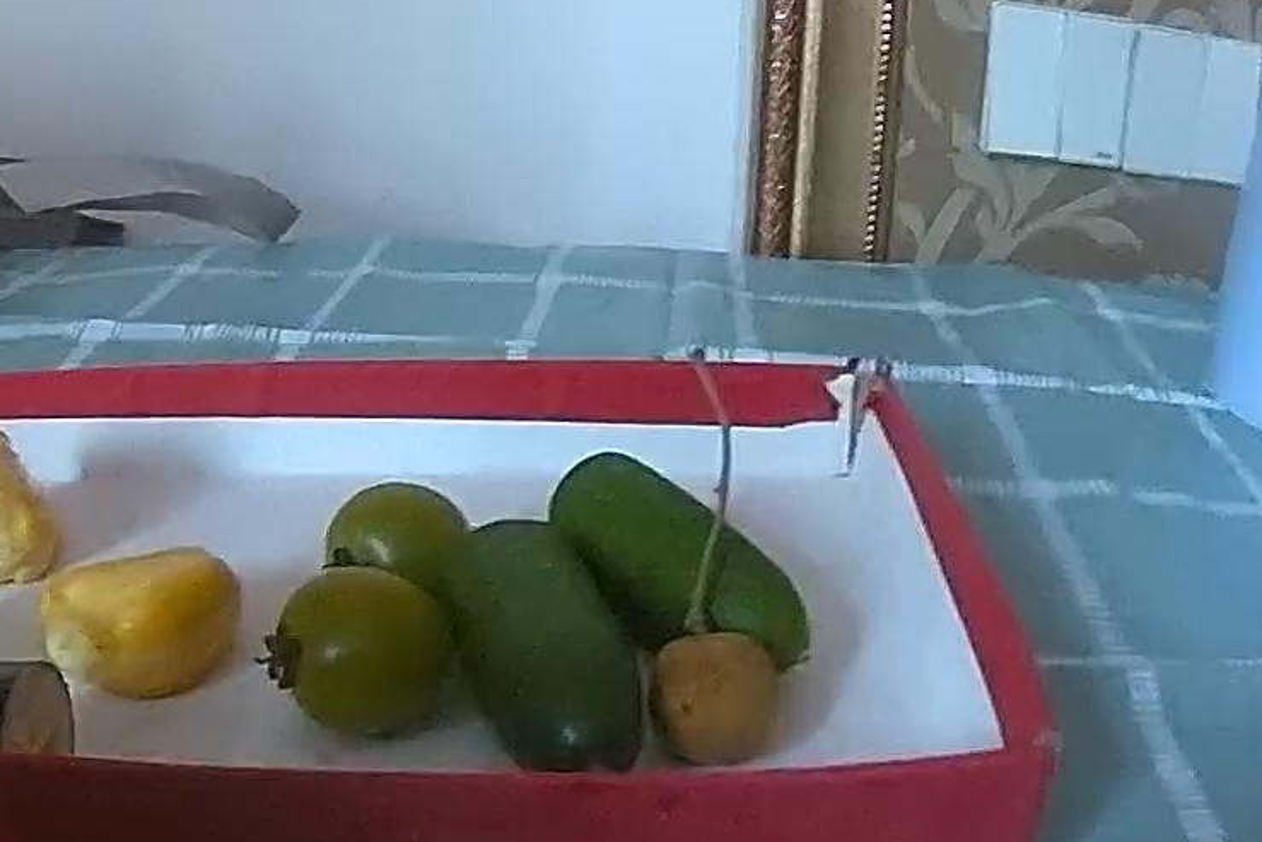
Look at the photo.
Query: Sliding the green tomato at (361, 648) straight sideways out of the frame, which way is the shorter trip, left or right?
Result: left
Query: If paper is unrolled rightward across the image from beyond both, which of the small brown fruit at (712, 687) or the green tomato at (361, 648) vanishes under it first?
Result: the green tomato
